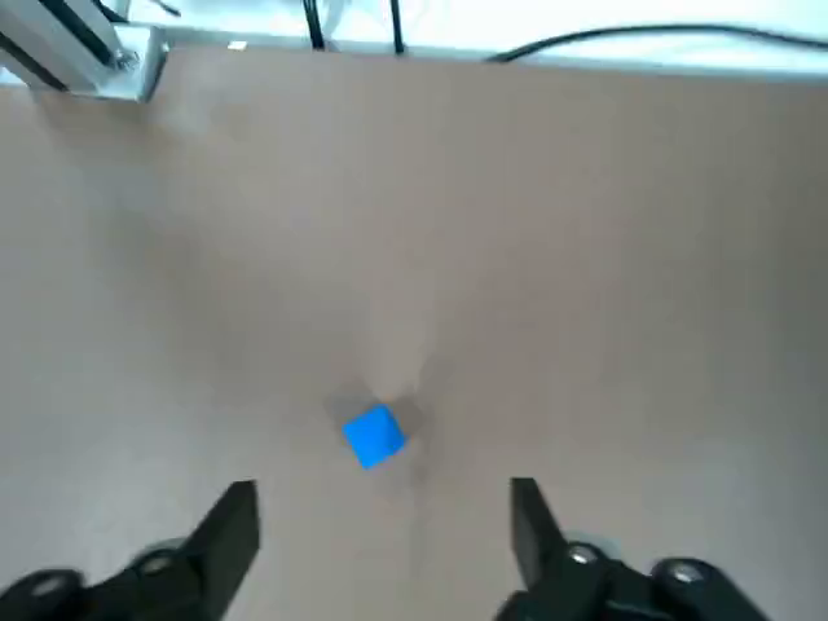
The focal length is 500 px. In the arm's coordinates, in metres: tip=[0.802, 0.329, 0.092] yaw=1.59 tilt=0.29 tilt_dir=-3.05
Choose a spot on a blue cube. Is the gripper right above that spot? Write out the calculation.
Blue cube: at (374, 434)
Where the gripper would land: (401, 460)
Offset right in the image ≈ -0.012 m
Offset up in the image ≈ 0.013 m
Image right, in the arm's axes = (cos(yaw), sin(yaw)) = (cos(1.59), sin(1.59)) = (-0.019, 1.000)
Image up, in the arm's axes = (-sin(yaw), cos(yaw)) = (-1.000, -0.019)
Move = offset right × image right + offset up × image up = -0.012 × (-0.019, 1.000) + 0.013 × (-1.000, -0.019) = (-0.013, -0.012) m
Goal = tip + move = (0.802, 0.329) + (-0.013, -0.012) = (0.789, 0.317) m
Length of the move = √((-0.013)² + (-0.012)²) = 0.018 m
Lined up (within 0.02 m)? 0.018 < 0.02, so yes
